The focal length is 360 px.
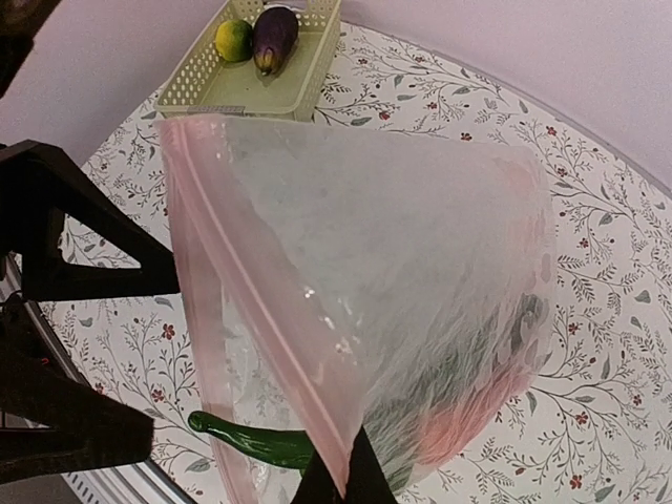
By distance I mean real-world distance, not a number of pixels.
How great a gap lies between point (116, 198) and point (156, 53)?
1.008ft

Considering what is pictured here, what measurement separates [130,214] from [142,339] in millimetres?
181

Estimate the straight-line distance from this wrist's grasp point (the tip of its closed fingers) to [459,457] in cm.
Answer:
29.5

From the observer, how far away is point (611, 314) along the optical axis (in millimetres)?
346

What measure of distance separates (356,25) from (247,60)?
0.708 ft

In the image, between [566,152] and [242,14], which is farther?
[242,14]

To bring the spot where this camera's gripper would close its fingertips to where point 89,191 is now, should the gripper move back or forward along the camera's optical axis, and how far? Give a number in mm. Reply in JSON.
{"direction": "forward", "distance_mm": 18}

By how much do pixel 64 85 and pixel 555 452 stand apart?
852 millimetres

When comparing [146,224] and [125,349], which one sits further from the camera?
[146,224]

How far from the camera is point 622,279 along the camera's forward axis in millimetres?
360

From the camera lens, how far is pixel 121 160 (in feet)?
1.604

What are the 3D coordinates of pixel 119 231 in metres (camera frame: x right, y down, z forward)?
(-0.082, -0.007, 0.117)

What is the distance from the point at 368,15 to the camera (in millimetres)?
553

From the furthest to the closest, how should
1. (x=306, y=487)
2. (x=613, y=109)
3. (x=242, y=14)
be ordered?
(x=242, y=14)
(x=613, y=109)
(x=306, y=487)

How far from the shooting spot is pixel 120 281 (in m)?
0.125

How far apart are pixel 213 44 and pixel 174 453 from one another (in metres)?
0.594

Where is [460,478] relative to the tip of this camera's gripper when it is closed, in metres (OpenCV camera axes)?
(0.124, 0.181, 0.207)

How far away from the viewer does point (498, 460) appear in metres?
0.303

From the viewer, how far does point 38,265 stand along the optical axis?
0.113 metres

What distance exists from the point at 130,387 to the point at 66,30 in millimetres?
535

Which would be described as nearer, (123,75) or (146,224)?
(146,224)

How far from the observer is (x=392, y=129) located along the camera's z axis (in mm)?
463

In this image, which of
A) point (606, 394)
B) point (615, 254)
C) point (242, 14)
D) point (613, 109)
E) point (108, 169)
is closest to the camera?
point (606, 394)

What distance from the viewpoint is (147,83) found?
0.567 metres

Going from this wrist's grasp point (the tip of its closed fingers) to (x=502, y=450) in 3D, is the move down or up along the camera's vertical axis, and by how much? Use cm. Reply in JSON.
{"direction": "down", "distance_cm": 15.7}

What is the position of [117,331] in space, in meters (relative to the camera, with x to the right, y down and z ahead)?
(-0.277, 0.102, 0.384)

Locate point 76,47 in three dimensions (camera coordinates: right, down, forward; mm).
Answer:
(-420, -325, 403)
